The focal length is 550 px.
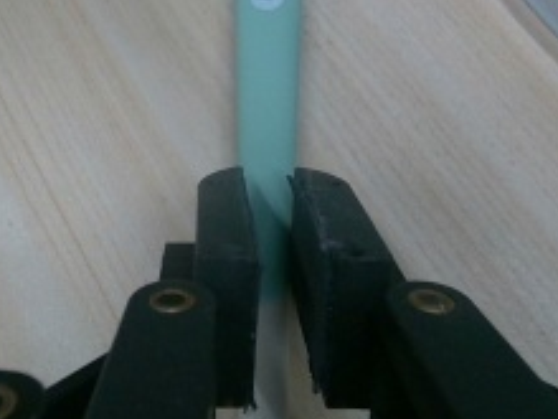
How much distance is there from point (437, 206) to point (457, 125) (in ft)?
0.064

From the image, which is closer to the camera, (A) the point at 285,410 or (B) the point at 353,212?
(B) the point at 353,212

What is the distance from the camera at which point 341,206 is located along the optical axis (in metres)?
0.083

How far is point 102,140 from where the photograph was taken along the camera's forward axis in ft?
0.392

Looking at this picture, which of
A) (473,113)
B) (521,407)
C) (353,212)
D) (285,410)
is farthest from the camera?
(473,113)

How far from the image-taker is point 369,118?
12.4cm

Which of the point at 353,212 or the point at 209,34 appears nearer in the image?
the point at 353,212

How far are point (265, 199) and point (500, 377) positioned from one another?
49mm

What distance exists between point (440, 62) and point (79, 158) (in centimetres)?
8.4

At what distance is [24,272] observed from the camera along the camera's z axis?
11.2 cm

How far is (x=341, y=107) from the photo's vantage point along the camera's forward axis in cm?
12.5

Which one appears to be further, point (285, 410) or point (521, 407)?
point (285, 410)

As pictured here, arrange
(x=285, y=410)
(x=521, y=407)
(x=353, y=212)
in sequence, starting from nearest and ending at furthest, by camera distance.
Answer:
(x=521, y=407)
(x=353, y=212)
(x=285, y=410)

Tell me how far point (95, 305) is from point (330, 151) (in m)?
0.060

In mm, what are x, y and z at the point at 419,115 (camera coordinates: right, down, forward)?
(31, -21, 125)

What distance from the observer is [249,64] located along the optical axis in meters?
0.120

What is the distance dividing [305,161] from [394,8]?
4.5cm

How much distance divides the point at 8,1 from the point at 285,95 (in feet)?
0.241

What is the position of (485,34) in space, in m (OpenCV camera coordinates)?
(0.047, -0.041, 0.131)

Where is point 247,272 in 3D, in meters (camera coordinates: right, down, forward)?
(-0.004, 0.008, 0.072)

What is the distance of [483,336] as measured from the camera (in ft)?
0.214

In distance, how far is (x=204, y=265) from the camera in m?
0.072

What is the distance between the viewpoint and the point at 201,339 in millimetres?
62
